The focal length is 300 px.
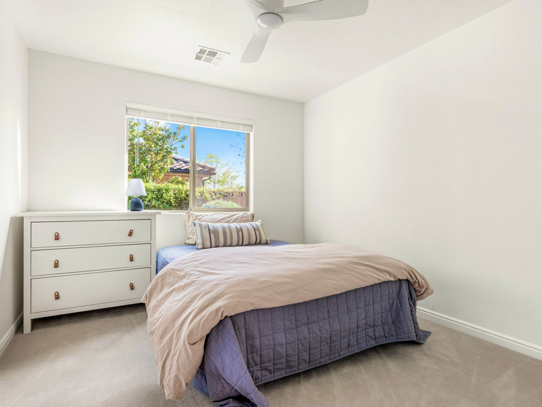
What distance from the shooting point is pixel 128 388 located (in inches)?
61.8

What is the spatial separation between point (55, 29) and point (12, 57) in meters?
0.42

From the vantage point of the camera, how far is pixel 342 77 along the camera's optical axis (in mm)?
3372

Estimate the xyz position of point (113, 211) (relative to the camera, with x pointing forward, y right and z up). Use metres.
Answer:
(2.88, -1.54, -0.07)

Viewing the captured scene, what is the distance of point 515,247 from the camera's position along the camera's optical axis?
208 cm

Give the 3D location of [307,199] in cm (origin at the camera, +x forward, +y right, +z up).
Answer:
(415, 50, 6)

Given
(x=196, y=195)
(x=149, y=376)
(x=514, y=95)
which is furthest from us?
(x=196, y=195)

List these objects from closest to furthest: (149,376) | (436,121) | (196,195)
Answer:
(149,376) < (436,121) < (196,195)

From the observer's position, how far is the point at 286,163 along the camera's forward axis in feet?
13.5

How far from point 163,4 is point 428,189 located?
2.55 metres

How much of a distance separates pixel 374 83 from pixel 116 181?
2.87 metres

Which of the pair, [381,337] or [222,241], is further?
[222,241]

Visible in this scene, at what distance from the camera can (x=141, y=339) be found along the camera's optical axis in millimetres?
2146

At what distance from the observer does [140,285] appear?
266cm

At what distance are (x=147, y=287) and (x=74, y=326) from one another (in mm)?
606

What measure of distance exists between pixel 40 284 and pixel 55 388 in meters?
1.03

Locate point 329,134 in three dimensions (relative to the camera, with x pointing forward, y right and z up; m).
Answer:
(3.78, 0.73, 0.87)

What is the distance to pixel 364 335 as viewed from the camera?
1.90 m

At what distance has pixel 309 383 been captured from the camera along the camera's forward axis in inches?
64.2

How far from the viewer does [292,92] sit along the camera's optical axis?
12.6 ft

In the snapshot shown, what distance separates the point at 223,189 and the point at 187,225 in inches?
29.5

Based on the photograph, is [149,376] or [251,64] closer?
[149,376]

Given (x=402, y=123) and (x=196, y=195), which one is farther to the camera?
(x=196, y=195)
